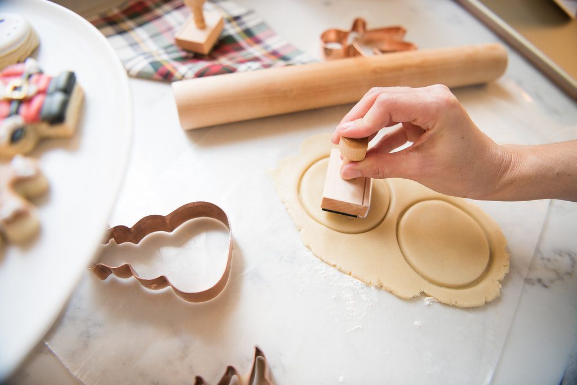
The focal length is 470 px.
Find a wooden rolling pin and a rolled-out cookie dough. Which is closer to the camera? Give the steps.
Wooden rolling pin: at (329, 83), depth ≈ 44.8 cm
Rolled-out cookie dough: at (398, 235), depth ≈ 39.4 cm
Depths: 39.4 < 44.8
Closer to the camera: rolled-out cookie dough
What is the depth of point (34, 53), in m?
0.319
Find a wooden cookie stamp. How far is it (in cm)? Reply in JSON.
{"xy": [346, 189], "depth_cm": 37.7}
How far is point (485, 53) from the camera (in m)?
0.487
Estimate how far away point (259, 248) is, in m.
0.390
